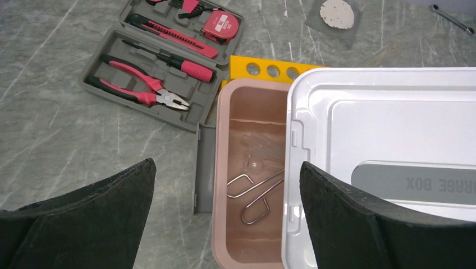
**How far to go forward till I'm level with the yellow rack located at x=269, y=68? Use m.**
0.236 m more.

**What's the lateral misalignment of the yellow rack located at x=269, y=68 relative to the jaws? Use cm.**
5.3 cm right, roughly.

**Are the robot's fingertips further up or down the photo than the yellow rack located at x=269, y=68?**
In the photo, the robot's fingertips appear further down.

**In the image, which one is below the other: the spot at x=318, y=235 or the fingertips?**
In the image, the spot at x=318, y=235 is below the fingertips.

